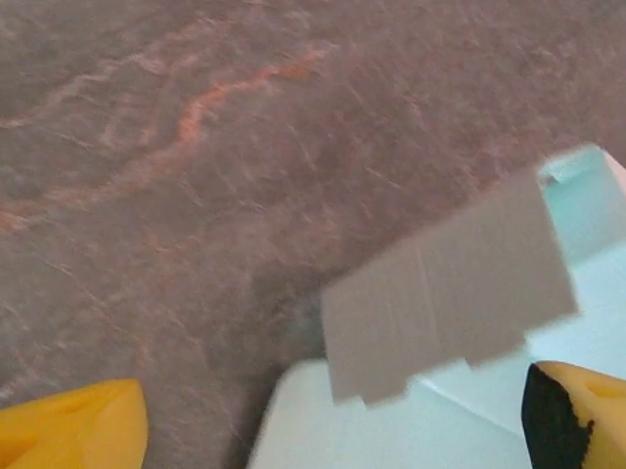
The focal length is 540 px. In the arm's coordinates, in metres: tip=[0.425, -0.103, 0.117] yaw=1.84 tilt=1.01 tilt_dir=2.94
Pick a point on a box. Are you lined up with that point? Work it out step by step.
Box: at (443, 453)
Spot straight below the gripper: (150, 404)
Offset right in the image ≈ 0.124 m
Offset up in the image ≈ -0.018 m
Image right, in the arm's axes = (cos(yaw), sin(yaw)) = (cos(1.84), sin(1.84)) = (-0.266, 0.964)
Image up, in the arm's axes = (-sin(yaw), cos(yaw)) = (-0.964, -0.266)
Move = offset right × image right + offset up × image up = 0.124 × (-0.266, 0.964) + (-0.018) × (-0.964, -0.266) = (-0.016, 0.124) m
Target = tip + move = (0.425, -0.103) + (-0.016, 0.124) = (0.409, 0.021) m
Length of the move = √((-0.016)² + 0.124²) = 0.125 m
Lined up (within 0.02 m)? 0.125 ≥ 0.02, so no
